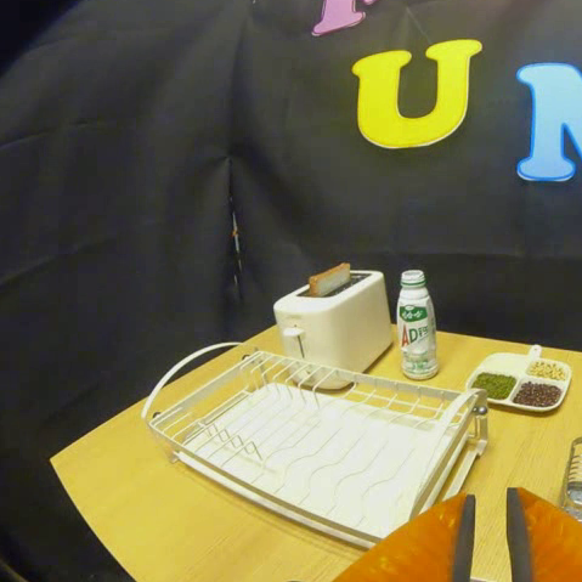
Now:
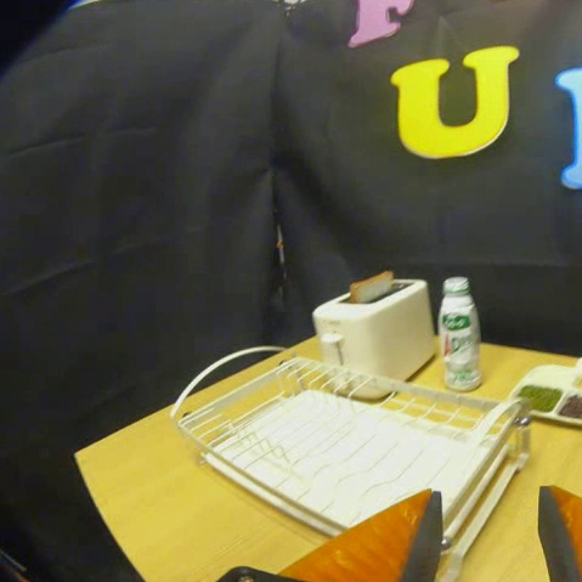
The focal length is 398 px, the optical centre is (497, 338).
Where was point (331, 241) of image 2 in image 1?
[286, 230]
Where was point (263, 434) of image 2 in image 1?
[232, 430]
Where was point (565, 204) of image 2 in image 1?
[519, 196]
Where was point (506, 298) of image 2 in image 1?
[460, 287]
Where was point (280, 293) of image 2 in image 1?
[235, 282]
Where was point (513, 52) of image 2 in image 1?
[476, 46]
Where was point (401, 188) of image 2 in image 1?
[358, 179]
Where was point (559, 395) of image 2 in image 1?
[513, 382]
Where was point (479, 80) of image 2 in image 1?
[440, 72]
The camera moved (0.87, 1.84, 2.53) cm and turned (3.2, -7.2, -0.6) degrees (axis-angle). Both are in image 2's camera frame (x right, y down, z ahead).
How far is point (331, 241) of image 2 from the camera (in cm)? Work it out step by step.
Match in image 1: (286, 230)
Lens distortion: too large to triangulate
Depth by eye ≈ 93.9 cm
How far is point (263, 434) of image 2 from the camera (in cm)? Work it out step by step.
Match in image 1: (232, 430)
Lens distortion: too large to triangulate
Depth by eye ≈ 48.4 cm
